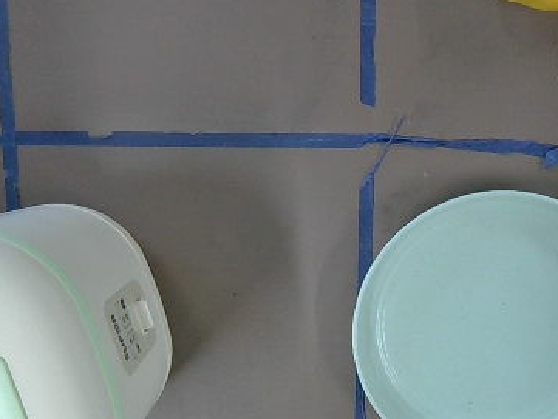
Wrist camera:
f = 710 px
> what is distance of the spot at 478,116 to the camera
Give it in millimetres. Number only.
475
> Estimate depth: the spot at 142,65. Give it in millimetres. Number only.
495
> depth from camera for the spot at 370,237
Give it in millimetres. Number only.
495
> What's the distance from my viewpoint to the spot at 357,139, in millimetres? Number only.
486
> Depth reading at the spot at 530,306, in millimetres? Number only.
481
